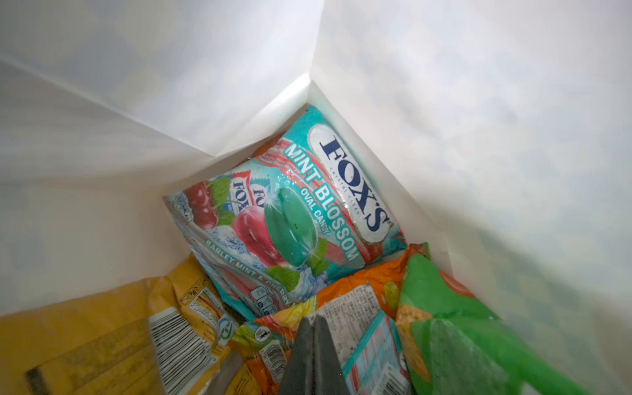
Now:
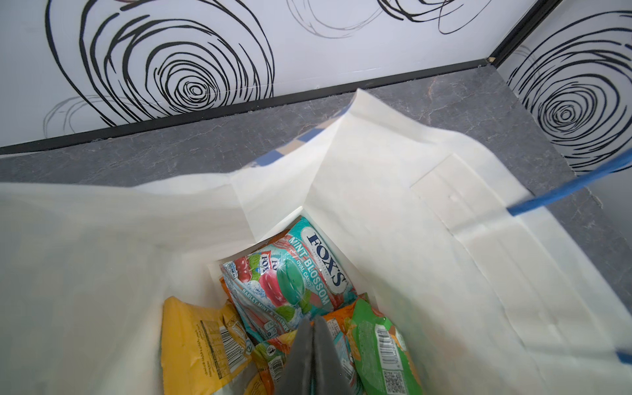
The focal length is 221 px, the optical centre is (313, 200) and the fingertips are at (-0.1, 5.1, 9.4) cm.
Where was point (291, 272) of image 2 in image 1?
[291, 210]
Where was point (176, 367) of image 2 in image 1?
out of view
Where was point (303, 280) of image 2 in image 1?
[315, 224]
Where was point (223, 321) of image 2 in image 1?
[171, 298]
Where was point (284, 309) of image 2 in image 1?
[282, 271]
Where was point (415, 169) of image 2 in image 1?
out of view
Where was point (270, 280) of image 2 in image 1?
[252, 224]
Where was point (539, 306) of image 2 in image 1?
out of view
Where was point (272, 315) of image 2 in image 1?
[263, 280]
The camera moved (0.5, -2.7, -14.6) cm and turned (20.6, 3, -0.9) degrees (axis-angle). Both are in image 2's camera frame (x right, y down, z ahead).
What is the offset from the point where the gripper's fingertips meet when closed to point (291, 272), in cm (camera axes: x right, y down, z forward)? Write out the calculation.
In image 1: (291, 210)
Lens distortion: small, but non-square pixels can throw off triangulation
Depth ≈ 28.9 cm
Right of the camera ≈ -3.0 cm
Down from the camera ≈ 8.7 cm
From the fingertips = (right, down, depth) - fingertips = (-3.0, 8.7, 28.9) - (-0.1, 5.1, 9.4) = (-2.9, 3.6, 19.5) cm
Between the fingers? no
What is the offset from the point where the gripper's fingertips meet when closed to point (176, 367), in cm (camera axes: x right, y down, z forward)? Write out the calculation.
In image 1: out of view, so can't triangulate
Depth ≈ 16.1 cm
Right of the camera ≈ -10.0 cm
Down from the camera ≈ 11.4 cm
From the fingertips = (right, down, depth) - fingertips = (-10.0, 11.4, 16.1) - (-0.1, 5.1, 9.4) = (-9.9, 6.3, 6.7) cm
Between the fingers? no
